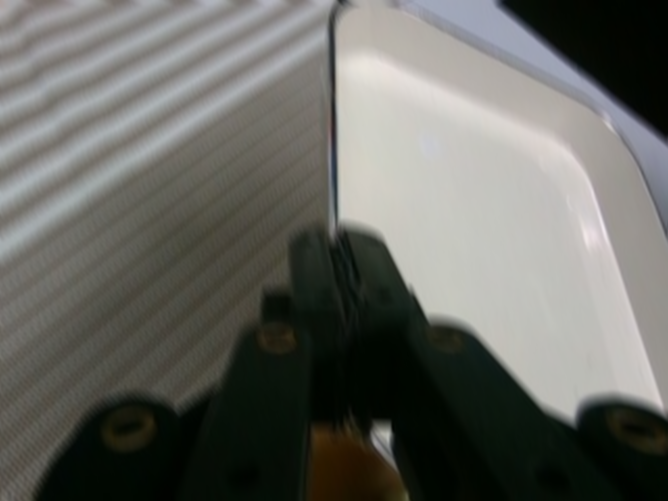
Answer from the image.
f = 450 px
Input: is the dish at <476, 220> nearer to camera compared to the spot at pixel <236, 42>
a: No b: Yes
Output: b
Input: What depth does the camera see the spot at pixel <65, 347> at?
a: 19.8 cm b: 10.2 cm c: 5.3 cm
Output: a
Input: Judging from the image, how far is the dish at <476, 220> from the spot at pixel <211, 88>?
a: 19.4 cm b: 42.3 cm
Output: a
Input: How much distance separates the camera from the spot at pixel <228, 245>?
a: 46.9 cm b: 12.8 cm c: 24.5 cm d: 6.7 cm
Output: c
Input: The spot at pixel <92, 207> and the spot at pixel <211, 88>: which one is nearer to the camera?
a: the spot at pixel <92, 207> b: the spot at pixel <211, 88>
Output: a
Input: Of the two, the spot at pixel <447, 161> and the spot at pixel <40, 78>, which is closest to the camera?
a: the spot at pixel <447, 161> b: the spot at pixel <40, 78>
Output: a
